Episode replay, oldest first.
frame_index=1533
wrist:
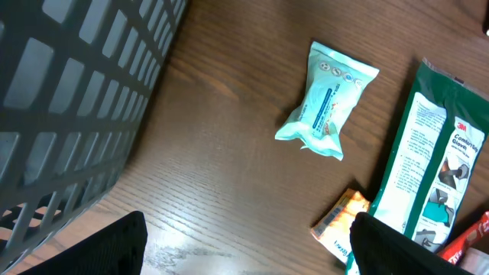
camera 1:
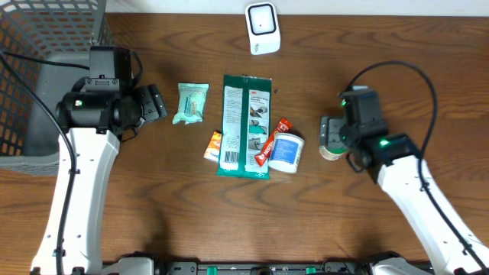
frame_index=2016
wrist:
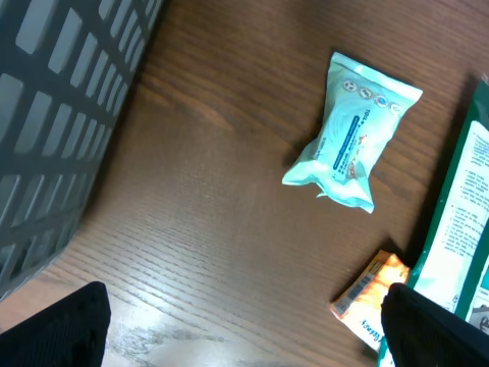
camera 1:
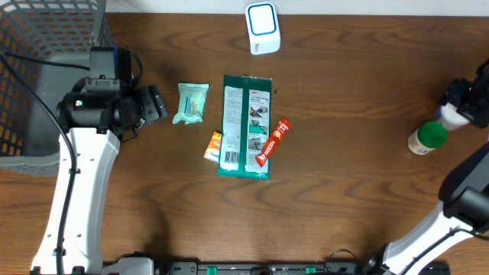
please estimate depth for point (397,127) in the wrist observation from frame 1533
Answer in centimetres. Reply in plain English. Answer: Roughly 32.0 cm.
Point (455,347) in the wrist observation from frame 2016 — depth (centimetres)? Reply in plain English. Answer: 6.4 cm.
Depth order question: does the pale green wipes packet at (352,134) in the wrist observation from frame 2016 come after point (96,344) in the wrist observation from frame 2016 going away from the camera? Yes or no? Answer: yes
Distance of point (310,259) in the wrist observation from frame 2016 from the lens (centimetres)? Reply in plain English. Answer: It's 30.8 cm away.
